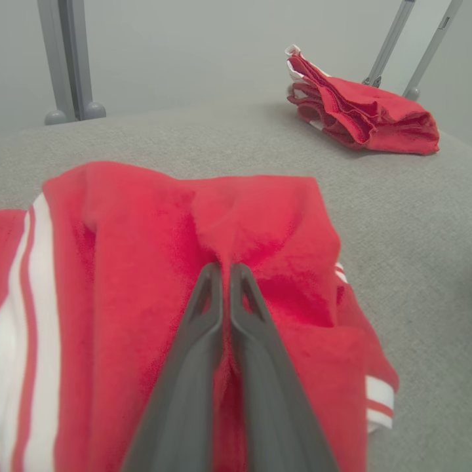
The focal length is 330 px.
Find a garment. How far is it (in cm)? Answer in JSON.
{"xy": [370, 118], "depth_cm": 32.9}
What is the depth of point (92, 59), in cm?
57.5
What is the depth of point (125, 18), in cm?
56.2
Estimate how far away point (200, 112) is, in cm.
37.5
